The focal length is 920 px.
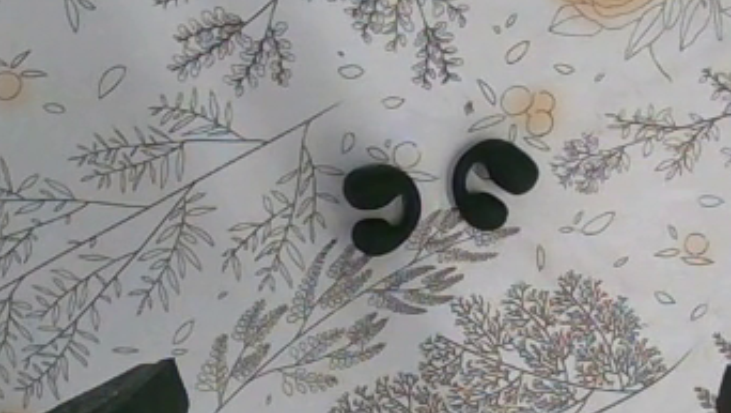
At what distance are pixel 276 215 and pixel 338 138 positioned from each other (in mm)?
29

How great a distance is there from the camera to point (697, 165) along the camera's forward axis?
27.8 centimetres

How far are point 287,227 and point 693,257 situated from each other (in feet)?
0.413

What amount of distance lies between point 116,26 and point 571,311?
159mm

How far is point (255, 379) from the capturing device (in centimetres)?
28.2

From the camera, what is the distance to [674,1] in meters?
0.275

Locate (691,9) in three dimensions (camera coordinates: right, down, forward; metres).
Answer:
(0.099, -0.060, 0.275)

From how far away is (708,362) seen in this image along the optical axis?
0.281 meters

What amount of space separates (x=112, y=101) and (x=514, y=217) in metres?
0.123

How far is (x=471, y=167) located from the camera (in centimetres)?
27.7

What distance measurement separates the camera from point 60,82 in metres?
0.277

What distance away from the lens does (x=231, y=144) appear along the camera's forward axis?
27.8cm

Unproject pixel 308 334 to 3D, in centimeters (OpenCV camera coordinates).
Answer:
(-1.7, 3.9, 28.1)

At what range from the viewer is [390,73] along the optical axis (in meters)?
0.277

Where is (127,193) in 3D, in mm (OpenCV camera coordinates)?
(-69, -3, 279)

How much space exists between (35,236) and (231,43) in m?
0.081

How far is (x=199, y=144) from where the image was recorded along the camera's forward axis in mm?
278

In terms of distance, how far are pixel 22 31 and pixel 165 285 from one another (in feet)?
0.271
